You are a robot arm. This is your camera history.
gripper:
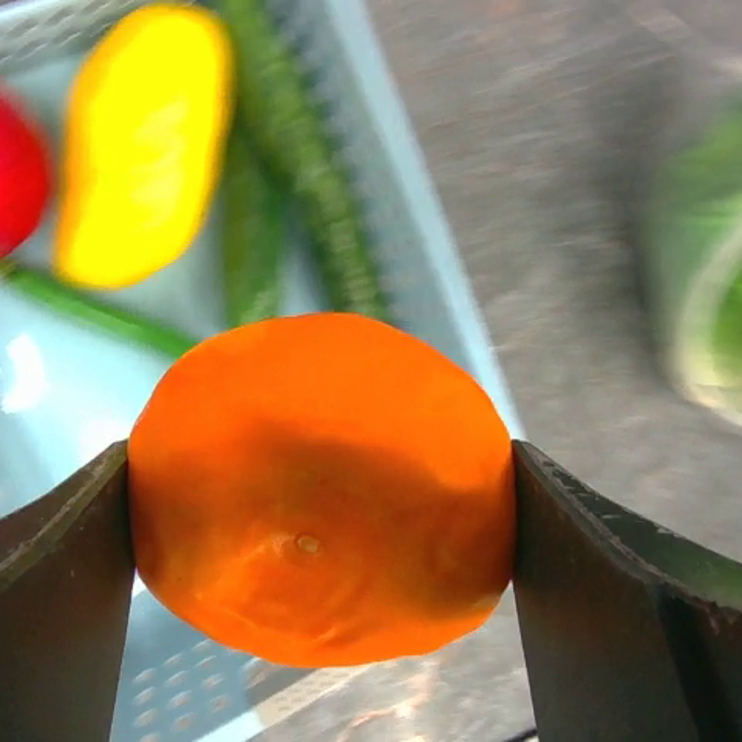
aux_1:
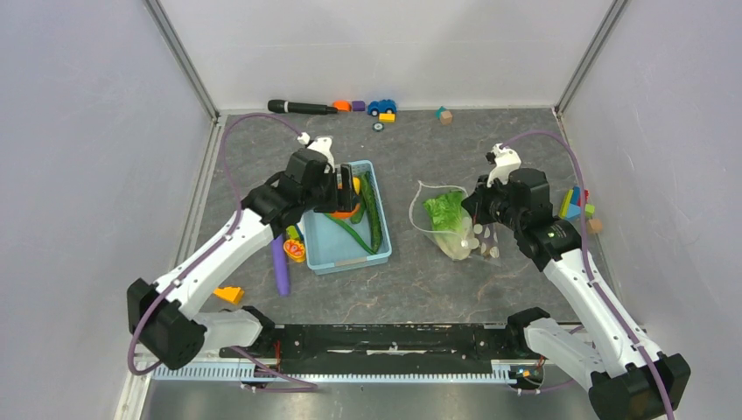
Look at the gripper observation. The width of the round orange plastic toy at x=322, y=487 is 7.1 centimeters.
